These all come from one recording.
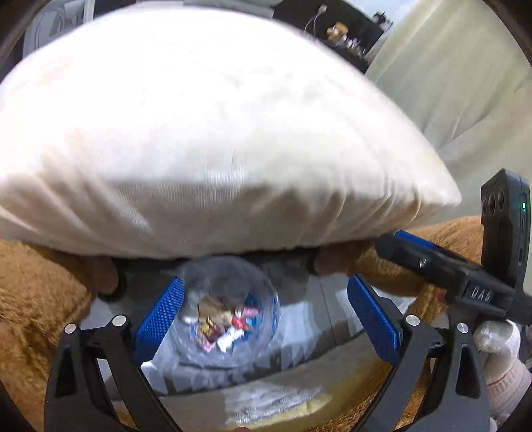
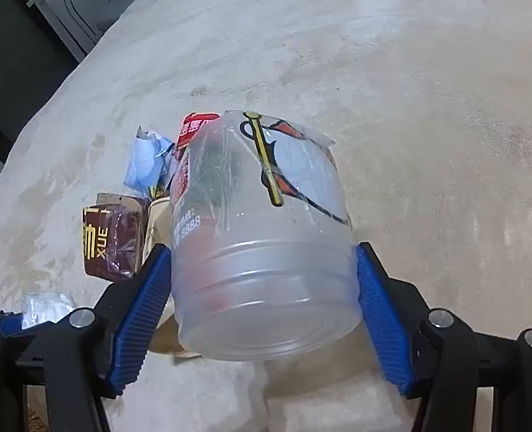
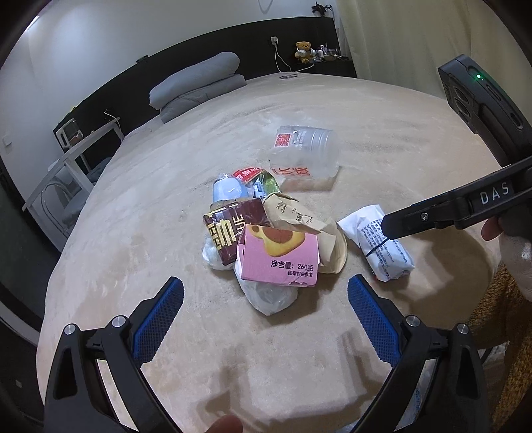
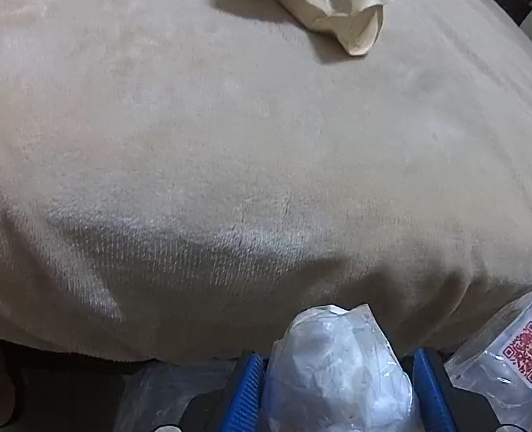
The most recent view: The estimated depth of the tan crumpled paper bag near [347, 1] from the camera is 23.1 centimetres.
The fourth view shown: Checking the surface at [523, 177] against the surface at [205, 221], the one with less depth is the surface at [205, 221].
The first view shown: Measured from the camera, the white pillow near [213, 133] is 15.7 centimetres away.
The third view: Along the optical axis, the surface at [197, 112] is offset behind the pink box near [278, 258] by 78.8 centimetres.
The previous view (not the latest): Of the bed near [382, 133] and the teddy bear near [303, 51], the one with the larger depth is the teddy bear.
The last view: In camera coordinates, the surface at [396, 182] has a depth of 21.4 centimetres.
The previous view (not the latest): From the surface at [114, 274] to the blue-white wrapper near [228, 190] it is 23.0 centimetres.
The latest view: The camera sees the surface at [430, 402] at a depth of 8.6 centimetres.
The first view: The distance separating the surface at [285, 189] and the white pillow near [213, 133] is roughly 8.1 centimetres.
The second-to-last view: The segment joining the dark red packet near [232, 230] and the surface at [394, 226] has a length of 13.0 centimetres.
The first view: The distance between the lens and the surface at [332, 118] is 25.0 centimetres.
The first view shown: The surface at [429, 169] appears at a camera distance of 39.6 centimetres.
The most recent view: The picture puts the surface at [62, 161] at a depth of 14.6 centimetres.
